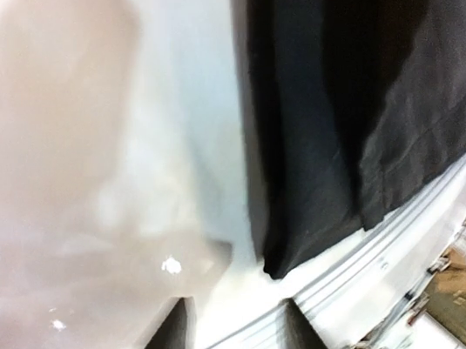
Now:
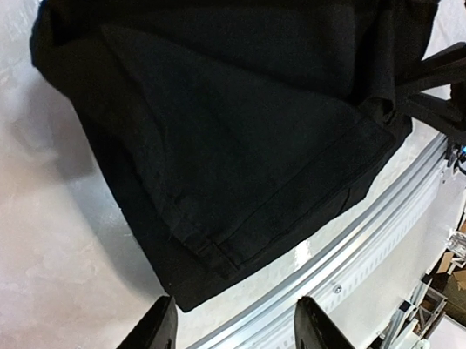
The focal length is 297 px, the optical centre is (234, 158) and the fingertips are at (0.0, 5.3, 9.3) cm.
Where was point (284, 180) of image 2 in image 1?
[452, 103]
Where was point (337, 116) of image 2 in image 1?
out of view
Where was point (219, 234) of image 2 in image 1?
[391, 158]
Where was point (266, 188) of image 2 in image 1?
[437, 108]
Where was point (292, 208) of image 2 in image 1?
[450, 142]
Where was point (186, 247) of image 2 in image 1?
[359, 172]
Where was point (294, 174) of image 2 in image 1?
[459, 100]
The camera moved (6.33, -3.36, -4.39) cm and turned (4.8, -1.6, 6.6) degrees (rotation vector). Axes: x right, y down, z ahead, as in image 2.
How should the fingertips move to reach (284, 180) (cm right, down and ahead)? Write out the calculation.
Match in image 1: (452, 103)
Lens distortion: too large to triangulate
Depth by eye ≈ 13.8 cm
Right of the camera = (x - centre x) · depth / focal length = (284 - 234) · 13.8 / 297 = 2.3 cm
Down from the camera = (y - centre y) · depth / focal length = (180 - 158) · 13.8 / 297 = 1.0 cm
Offset = (right, down, depth) - fingertips = (2.3, 1.0, 13.8) - (0.0, 5.3, 9.3) = (2.3, -4.3, 4.5) cm
Between the fingers? no
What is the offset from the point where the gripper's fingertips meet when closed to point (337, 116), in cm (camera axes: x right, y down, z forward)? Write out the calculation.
Match in image 1: out of view, so can't triangulate
Depth by eye ≈ 13.4 cm
Right of the camera ≈ 4.9 cm
Down from the camera ≈ -2.0 cm
Offset = (right, down, depth) - fingertips = (4.9, -2.0, 13.4) - (0.0, 5.3, 9.3) = (4.9, -7.3, 4.1) cm
Between the fingers? no
